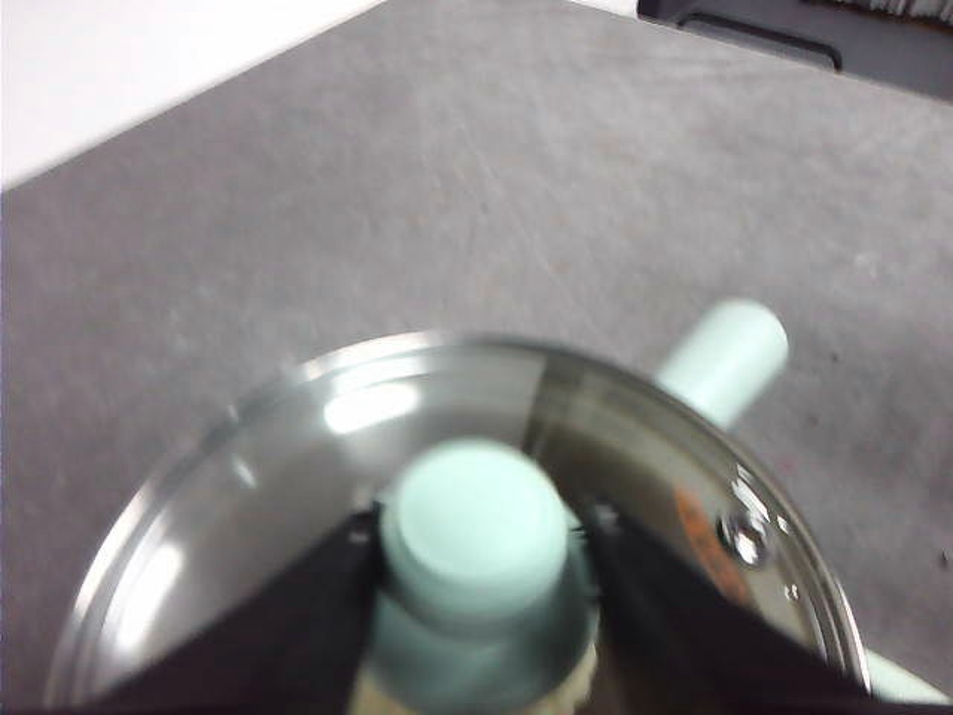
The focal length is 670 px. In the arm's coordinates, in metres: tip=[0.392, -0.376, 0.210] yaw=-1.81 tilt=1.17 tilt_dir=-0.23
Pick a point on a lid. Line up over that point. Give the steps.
Lid: pixel (306, 453)
Where the gripper would land: (493, 520)
Gap right in the image ≈ -0.049 m
Gap up in the image ≈ 0.042 m
Image right, in the arm's axes = (cos(yaw), sin(yaw)) = (cos(-1.81), sin(-1.81)) = (-0.237, -0.972)
Image up, in the arm's axes = (-sin(yaw), cos(yaw)) = (0.972, -0.237)
Move = gap right · image right + gap up · image up = -0.049 · (-0.237, -0.972) + 0.042 · (0.972, -0.237) = (0.052, 0.038) m
New position = tip + move = (0.392, -0.376) + (0.052, 0.038) = (0.444, -0.338) m
Distance to move = √(0.052² + 0.038²) = 0.064 m
Already lined up (within 0.02 m)? 0.064 ≥ 0.02, so no
